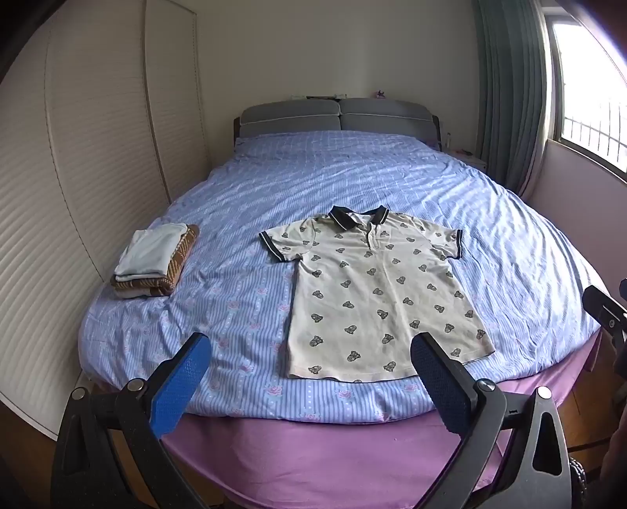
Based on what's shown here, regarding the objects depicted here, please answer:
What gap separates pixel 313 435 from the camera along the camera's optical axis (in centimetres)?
26.5

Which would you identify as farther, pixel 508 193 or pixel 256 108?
pixel 256 108

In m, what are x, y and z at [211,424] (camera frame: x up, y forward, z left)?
(-0.233, 0.277, 0.145)

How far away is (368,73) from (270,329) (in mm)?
2448

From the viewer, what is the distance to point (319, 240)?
0.61m

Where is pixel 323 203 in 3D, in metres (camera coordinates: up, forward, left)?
(0.202, 0.749, -0.041)

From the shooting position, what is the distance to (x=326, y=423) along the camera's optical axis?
283 millimetres

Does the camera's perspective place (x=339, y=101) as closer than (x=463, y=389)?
No

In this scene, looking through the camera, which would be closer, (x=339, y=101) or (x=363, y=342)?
(x=363, y=342)

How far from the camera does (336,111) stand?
1.80m

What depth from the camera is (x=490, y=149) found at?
1.67 metres

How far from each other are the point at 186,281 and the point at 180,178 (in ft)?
5.62

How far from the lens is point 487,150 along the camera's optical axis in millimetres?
1738

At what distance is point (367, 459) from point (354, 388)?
11.7 centimetres

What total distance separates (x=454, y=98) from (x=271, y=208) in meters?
2.48

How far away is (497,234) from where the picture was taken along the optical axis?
58.7cm

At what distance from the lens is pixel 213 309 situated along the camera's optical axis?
451 mm

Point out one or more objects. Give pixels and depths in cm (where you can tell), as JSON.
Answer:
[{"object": "cream short-sleeved polo shirt", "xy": [376, 289], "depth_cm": 47.4}, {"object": "purple sheet", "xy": [334, 450], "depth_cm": 24.8}, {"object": "cream louvred wardrobe", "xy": [77, 156]}]
